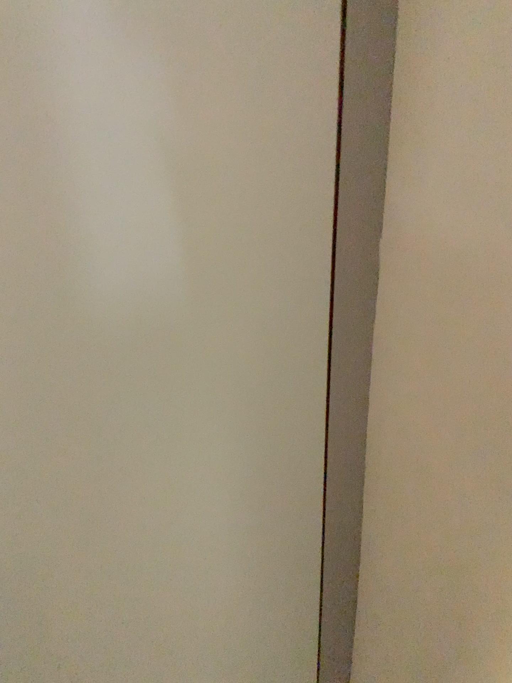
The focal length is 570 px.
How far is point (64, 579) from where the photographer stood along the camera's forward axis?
2.08 ft

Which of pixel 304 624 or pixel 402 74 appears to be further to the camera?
pixel 304 624

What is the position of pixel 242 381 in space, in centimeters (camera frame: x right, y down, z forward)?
(-1, 5, 58)

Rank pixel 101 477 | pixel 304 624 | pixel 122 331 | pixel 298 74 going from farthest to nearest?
1. pixel 304 624
2. pixel 101 477
3. pixel 122 331
4. pixel 298 74

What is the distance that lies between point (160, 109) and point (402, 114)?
205mm

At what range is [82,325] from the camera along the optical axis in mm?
521

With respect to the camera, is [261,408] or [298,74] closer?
[298,74]

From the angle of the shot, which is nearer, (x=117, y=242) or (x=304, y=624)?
(x=117, y=242)

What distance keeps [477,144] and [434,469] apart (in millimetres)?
265

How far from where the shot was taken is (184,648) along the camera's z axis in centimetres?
73

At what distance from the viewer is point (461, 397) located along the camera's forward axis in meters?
0.43

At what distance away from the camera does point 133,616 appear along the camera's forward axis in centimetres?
68

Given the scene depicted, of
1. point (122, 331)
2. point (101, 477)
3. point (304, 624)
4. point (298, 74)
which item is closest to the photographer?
point (298, 74)

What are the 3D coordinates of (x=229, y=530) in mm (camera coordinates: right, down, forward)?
(-30, 231, 666)

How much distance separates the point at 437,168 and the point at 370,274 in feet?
0.50

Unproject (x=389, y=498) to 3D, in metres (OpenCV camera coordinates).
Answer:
(0.14, 0.17, 0.59)

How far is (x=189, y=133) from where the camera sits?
0.47 metres

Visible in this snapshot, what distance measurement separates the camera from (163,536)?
64 cm

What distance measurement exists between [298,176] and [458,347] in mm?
210

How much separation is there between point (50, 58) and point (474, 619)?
0.53 meters

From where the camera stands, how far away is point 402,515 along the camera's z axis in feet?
1.84

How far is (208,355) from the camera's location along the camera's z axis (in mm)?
564

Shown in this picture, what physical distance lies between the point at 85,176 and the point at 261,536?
1.49ft
